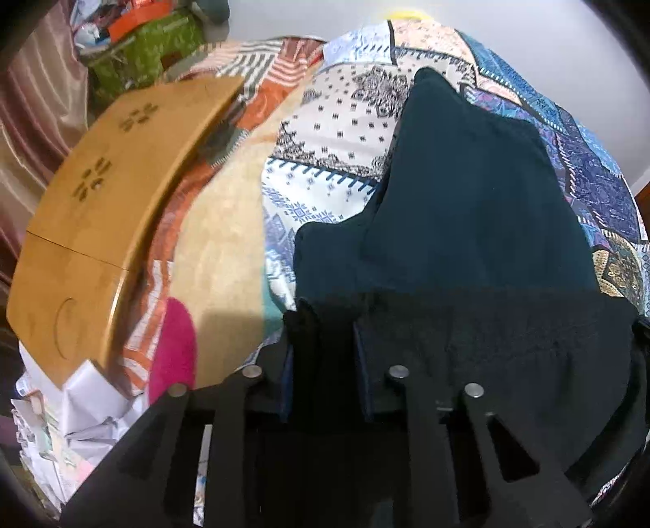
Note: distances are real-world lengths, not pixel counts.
Pixel (231, 387) from pixel (504, 146), distance? The estimated distance from pixel (504, 146) to pixel (231, 387) is 303 mm.
What's the distance from my viewpoint to pixel (231, 387)? The camera depth at pixel (231, 387) is 68 mm.
Is the distance from the camera to pixel (504, 146) smaller than the distance from the camera to pixel (246, 105)? yes
Who's closer to the camera, pixel (208, 350) or pixel (431, 238)? Pixel (208, 350) and pixel (431, 238) differ in depth, and the closer of them is pixel (208, 350).
Can you estimate how far pixel (208, 350) is from pixel (213, 139)? From pixel (213, 139) to pixel (208, 350) it is 334 mm.
Along the viewing direction, how far away is pixel (213, 139)? The camera sees pixel (213, 139) at a depth of 326 mm.
